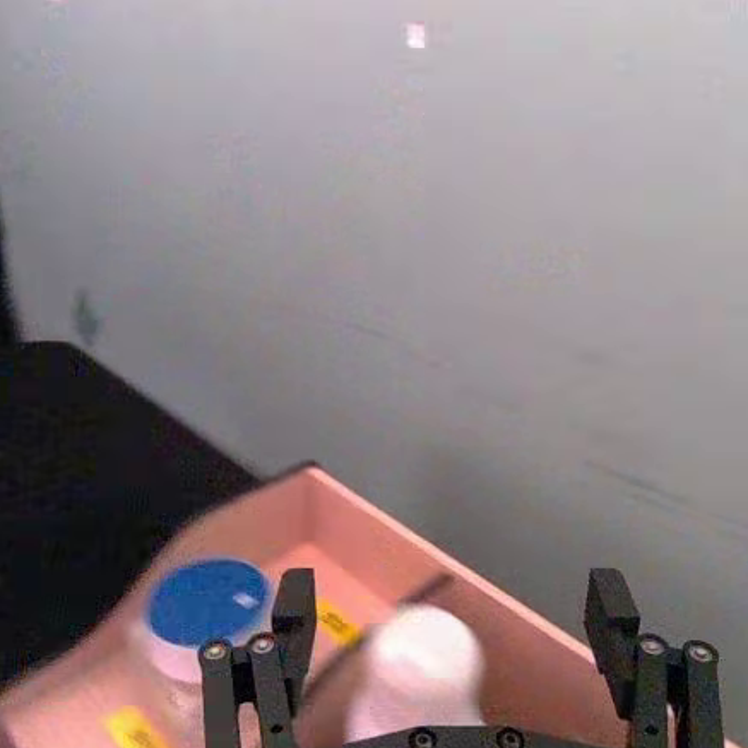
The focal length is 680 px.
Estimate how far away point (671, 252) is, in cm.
30.2
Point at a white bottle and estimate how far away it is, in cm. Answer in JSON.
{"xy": [427, 663], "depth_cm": 20.3}
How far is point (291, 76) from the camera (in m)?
0.426
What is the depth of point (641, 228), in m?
0.308
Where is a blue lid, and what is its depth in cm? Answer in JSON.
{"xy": [209, 599], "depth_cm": 28.6}
